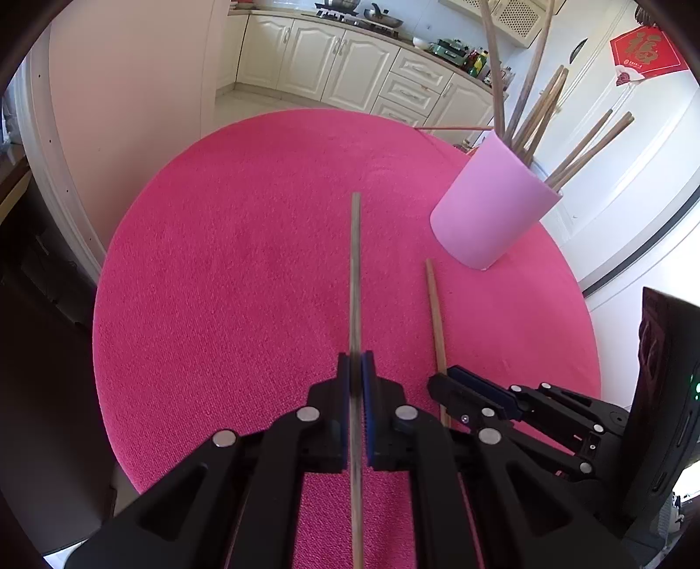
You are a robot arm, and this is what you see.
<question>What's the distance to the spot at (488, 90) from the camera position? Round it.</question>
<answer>roughly 51 in</answer>
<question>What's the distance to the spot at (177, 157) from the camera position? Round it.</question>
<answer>roughly 8 in</answer>
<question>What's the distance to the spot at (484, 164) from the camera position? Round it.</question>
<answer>roughly 7 in</answer>
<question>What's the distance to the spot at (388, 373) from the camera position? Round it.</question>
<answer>roughly 6 in</answer>
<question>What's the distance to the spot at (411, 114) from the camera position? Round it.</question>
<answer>roughly 65 in</answer>
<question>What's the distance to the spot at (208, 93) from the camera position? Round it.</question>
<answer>roughly 10 in</answer>
